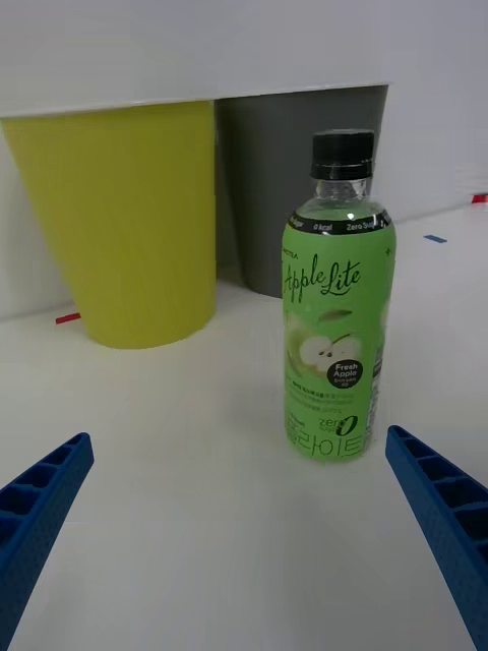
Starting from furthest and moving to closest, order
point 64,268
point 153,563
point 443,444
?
point 64,268 → point 443,444 → point 153,563

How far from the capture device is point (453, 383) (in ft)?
1.115

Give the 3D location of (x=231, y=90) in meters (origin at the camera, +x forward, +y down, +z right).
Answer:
(0.518, -0.310, -0.014)

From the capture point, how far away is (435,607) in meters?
0.196

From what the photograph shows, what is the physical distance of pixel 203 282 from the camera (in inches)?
17.22

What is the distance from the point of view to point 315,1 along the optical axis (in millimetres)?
515

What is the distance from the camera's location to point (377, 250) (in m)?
0.198

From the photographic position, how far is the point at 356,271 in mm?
201

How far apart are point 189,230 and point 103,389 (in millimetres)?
172

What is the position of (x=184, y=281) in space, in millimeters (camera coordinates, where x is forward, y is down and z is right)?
(411, -48, -59)

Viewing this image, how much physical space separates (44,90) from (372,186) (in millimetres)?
506

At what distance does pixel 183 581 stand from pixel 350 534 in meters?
0.098

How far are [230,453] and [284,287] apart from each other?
5.30 inches

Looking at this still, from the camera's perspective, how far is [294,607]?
0.201 meters

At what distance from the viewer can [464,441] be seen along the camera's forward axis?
0.932ft

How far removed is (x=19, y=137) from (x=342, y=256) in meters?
0.284

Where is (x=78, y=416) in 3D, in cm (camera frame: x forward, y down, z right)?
(34.2, 7.6, -14.0)

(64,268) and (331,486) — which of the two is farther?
(64,268)

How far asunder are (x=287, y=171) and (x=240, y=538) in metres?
0.343

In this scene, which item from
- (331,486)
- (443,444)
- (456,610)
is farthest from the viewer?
(443,444)

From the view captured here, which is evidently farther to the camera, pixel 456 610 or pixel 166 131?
pixel 166 131

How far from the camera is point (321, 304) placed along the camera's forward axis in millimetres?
213

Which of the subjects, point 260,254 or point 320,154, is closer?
point 320,154
